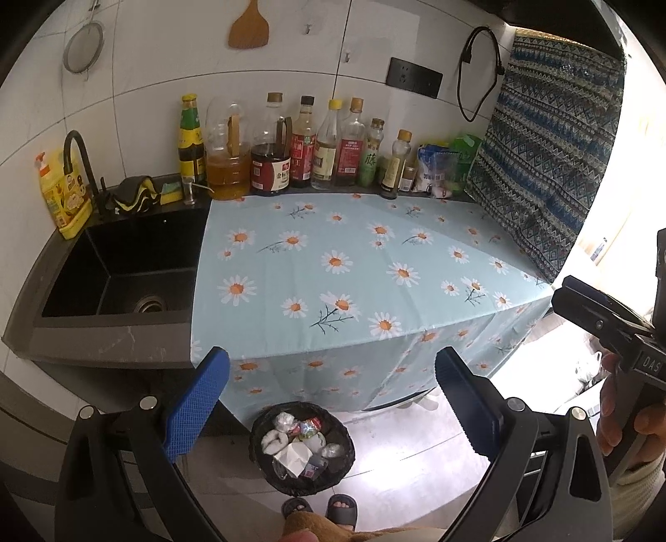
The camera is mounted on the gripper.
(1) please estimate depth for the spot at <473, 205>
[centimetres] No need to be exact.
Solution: 79 centimetres
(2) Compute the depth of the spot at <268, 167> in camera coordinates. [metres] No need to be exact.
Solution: 0.56 metres
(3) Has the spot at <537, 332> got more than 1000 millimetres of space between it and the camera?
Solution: yes
